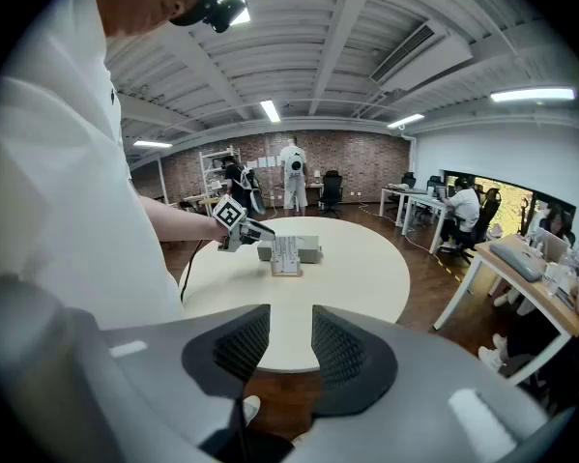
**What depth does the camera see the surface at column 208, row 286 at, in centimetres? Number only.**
46

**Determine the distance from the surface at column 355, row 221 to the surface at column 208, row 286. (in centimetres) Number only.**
310

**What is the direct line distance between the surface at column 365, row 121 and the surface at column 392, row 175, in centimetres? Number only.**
193

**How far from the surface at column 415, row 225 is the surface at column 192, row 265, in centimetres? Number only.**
371

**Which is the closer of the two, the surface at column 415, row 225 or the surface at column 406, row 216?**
surface at column 406, row 216

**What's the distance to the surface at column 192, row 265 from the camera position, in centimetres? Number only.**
58

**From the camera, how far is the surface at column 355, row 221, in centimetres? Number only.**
301

